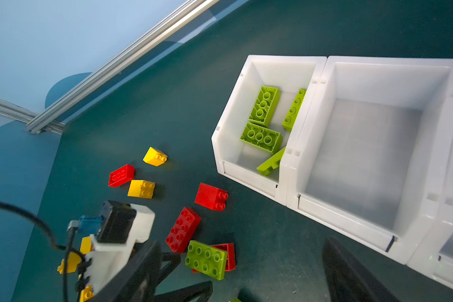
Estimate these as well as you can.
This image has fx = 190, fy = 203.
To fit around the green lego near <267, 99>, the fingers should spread 3.7 cm.
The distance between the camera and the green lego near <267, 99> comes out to 31.7 cm.
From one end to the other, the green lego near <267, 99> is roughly 6.6 cm.
